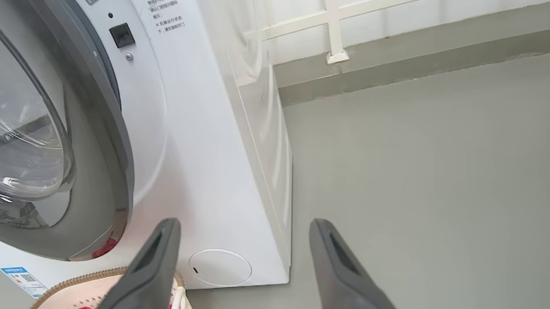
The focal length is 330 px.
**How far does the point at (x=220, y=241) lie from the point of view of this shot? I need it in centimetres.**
52.1

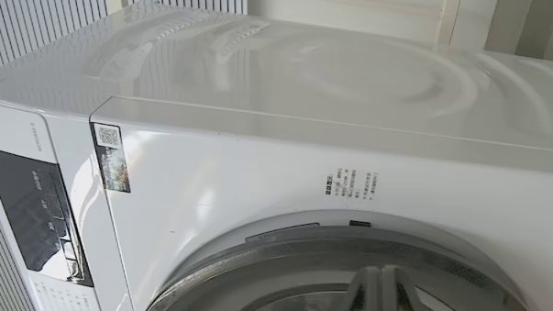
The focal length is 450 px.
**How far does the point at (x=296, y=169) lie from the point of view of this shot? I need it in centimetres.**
43.9

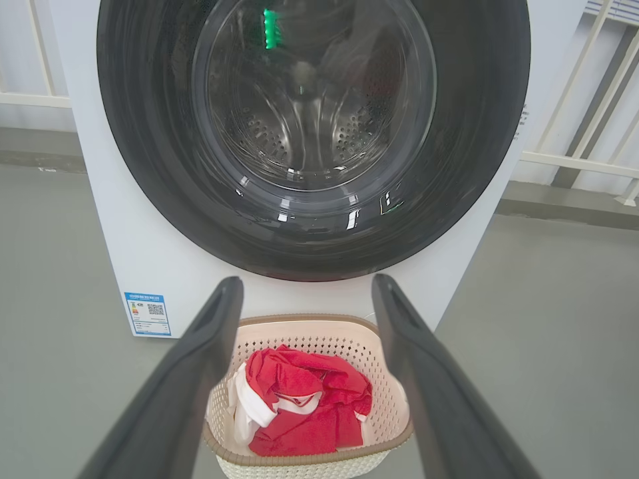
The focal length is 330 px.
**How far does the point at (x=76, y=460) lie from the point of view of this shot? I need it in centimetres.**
41.7

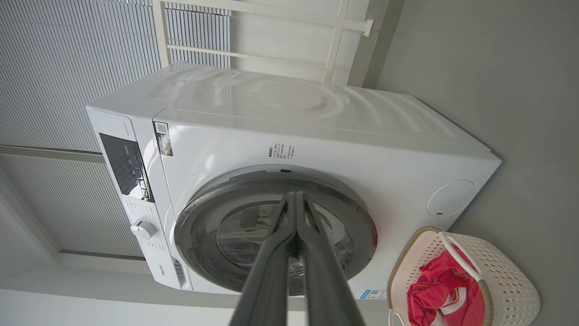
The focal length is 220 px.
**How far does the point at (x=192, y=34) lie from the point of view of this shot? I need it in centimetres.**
116.9

